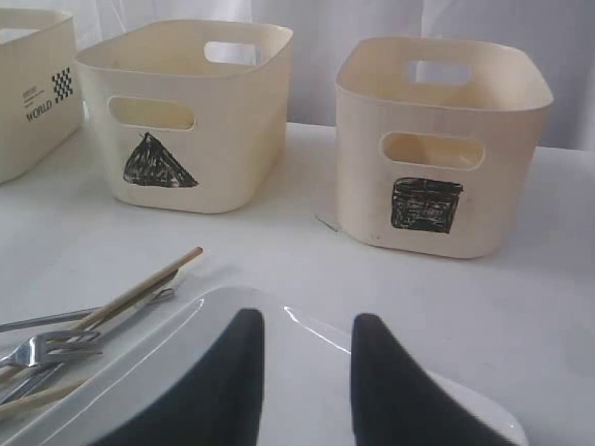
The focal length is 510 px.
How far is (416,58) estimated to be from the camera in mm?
528

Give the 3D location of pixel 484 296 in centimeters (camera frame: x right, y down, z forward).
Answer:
(14.2, 5.6, 38.5)

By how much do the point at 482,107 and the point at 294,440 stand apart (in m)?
0.388

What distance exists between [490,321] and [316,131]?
0.379 meters

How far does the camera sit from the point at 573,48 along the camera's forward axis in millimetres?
586

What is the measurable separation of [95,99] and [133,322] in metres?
0.188

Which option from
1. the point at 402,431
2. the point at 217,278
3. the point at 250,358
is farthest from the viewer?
the point at 217,278

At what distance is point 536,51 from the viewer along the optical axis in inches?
23.51

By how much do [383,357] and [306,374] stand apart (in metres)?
0.241

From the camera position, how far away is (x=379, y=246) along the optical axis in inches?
17.37

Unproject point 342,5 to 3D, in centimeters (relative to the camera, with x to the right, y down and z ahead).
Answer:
(5.6, -26.8, 62.5)

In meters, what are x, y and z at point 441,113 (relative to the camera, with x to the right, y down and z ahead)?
(0.098, -0.075, 0.343)

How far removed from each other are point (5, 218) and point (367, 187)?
343 millimetres

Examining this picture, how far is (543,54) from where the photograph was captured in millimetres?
597

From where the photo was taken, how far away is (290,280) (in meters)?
0.405

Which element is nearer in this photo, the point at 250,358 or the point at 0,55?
the point at 250,358

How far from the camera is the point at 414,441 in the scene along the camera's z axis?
6.9 centimetres

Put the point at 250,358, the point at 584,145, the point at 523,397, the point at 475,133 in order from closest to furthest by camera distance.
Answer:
the point at 250,358, the point at 523,397, the point at 475,133, the point at 584,145

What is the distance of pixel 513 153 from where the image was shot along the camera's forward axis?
354mm

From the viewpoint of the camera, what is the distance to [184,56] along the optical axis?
0.610 metres

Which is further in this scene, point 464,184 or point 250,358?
point 464,184

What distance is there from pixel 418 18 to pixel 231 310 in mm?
437

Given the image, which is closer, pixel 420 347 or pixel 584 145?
pixel 420 347
